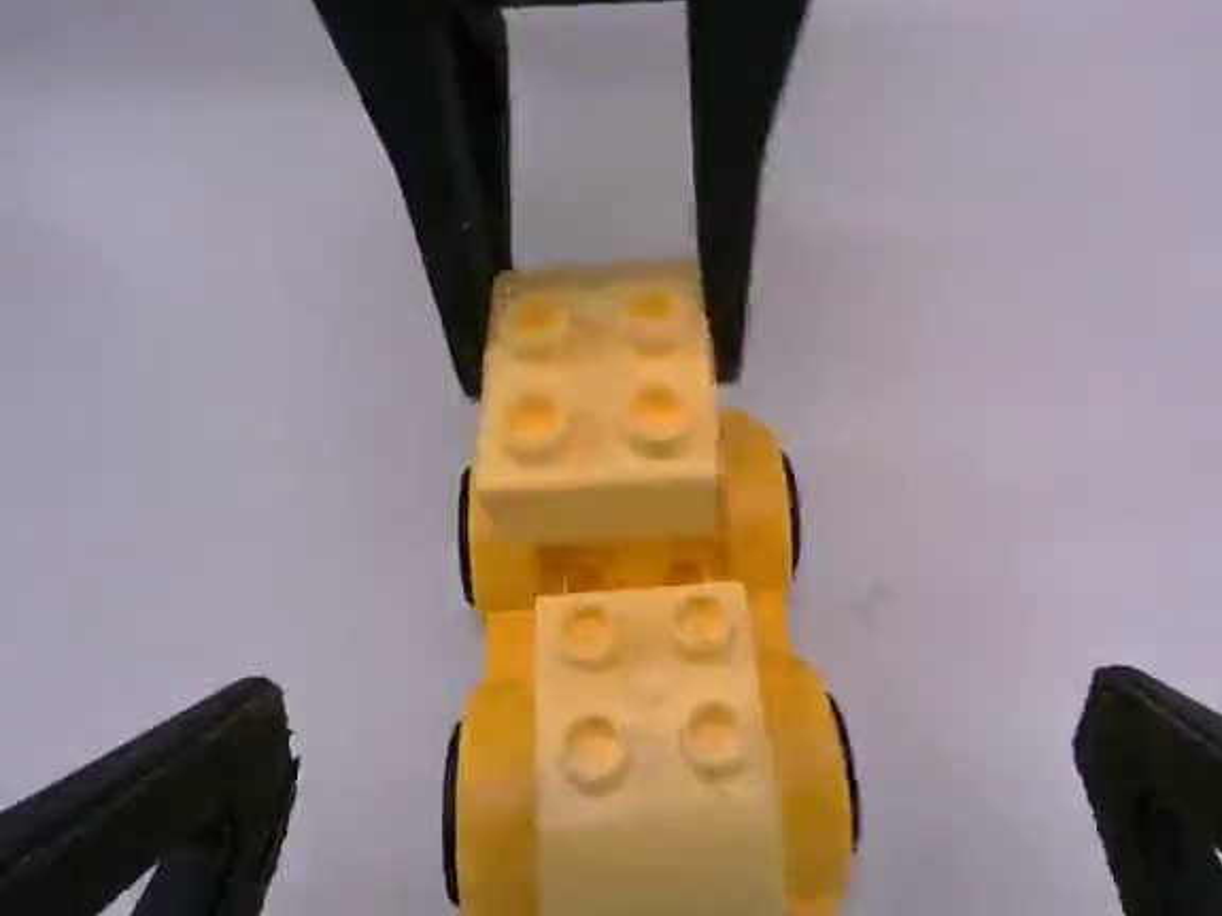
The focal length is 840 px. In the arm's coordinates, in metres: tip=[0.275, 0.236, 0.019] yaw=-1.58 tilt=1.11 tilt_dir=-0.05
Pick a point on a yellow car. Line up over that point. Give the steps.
Yellow car: pixel (496, 787)
Going straight down, the gripper lands at: (678, 773)
Error right in the picture: about -0.025 m
Error up in the picture: about -0.001 m
Picture right, in the arm's axes = (cos(yaw), sin(yaw)) = (cos(-1.58), sin(-1.58)) = (-0.009, -1.000)
Picture up, in the arm's axes = (-sin(yaw), cos(yaw)) = (1.000, -0.009)
Move = error right * picture right + error up * picture up = -0.025 * (-0.009, -1.000) + (-0.001) * (1.000, -0.009) = (-0.001, 0.025) m
New position = tip + move = (0.275, 0.236) + (-0.001, 0.025) = (0.274, 0.261) m
Distance to move = sqrt((-0.001)^2 + 0.025^2) = 0.025 m
Lined up before the move (within 0.02 m)? 0.025 >= 0.02, so no
